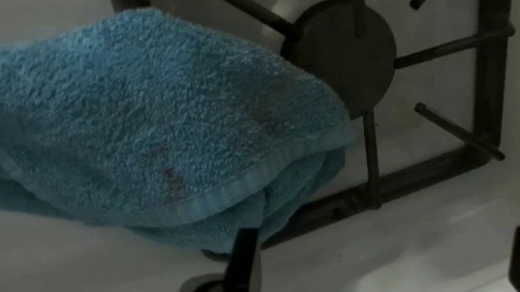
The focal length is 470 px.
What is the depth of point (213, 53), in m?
0.240
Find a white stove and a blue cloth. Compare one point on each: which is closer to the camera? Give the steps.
White stove: at (349, 284), depth ≈ 39.7 cm
Blue cloth: at (144, 119), depth ≈ 24.0 cm
Depths: 24.0 < 39.7
Closer: blue cloth
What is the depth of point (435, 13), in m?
0.348
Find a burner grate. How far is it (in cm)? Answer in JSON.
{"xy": [490, 80], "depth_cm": 38.0}
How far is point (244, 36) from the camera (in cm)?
29.2
